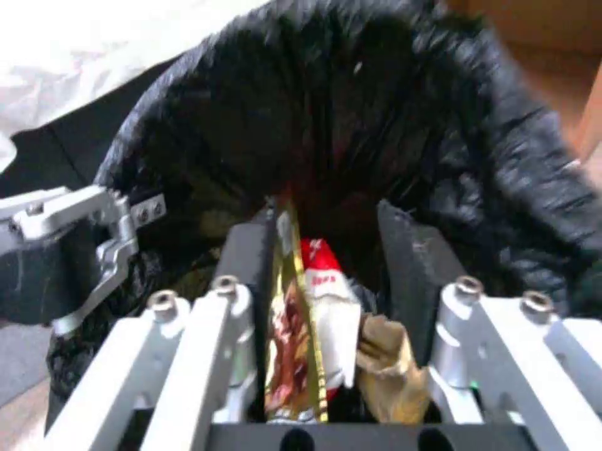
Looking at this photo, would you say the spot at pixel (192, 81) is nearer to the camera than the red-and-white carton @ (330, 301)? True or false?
true
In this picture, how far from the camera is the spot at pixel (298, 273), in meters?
0.267 metres
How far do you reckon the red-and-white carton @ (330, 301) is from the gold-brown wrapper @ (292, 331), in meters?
0.047 metres
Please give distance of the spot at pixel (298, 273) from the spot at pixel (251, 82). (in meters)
0.123 metres
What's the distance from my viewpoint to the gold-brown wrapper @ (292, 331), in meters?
0.269 metres
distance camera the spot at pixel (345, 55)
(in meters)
0.209 metres
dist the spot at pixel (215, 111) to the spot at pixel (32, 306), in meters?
0.130 metres
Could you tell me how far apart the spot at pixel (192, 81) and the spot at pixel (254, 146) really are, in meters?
0.058 metres
